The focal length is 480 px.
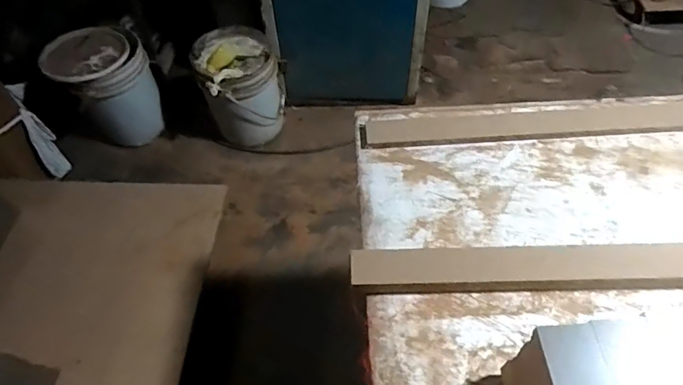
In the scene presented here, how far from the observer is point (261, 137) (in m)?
1.776

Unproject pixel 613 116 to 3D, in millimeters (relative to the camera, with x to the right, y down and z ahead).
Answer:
(473, -132, 830)

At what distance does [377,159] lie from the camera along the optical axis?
0.801 metres

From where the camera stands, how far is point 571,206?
2.404ft

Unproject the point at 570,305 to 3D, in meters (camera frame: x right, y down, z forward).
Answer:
(0.312, 0.154, 0.649)

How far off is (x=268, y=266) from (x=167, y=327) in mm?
366

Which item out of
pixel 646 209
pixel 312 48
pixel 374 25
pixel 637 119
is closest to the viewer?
pixel 646 209

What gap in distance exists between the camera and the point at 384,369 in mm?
610

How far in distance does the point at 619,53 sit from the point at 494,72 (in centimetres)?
55.0

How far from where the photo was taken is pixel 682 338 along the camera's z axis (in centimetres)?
62.4

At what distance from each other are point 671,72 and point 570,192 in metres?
1.811

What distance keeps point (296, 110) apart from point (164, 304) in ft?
2.767

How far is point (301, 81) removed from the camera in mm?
1743

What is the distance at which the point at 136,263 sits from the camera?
148.2 centimetres

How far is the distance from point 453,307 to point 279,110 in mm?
1276

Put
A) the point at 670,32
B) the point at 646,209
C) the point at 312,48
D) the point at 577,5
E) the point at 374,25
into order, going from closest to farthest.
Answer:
the point at 646,209 → the point at 374,25 → the point at 312,48 → the point at 670,32 → the point at 577,5

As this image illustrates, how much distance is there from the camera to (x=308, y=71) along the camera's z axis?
1.701 metres

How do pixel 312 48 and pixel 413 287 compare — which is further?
pixel 312 48

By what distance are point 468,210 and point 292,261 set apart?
39.64 inches

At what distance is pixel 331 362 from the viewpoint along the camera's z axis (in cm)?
140.5

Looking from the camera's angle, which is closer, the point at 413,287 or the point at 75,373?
the point at 413,287

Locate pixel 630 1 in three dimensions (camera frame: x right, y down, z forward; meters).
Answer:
(1.297, -0.855, 2.141)

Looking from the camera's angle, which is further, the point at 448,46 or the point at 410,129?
the point at 448,46
